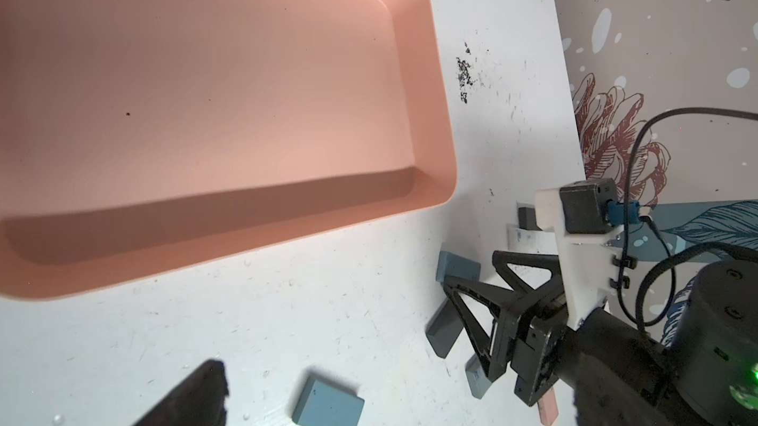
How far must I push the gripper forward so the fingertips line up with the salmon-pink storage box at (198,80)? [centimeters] 14.9 centimetres
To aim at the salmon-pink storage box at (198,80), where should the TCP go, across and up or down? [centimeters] left 11.7 centimetres; up 3.8 centimetres
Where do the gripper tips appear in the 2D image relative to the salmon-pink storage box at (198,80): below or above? below
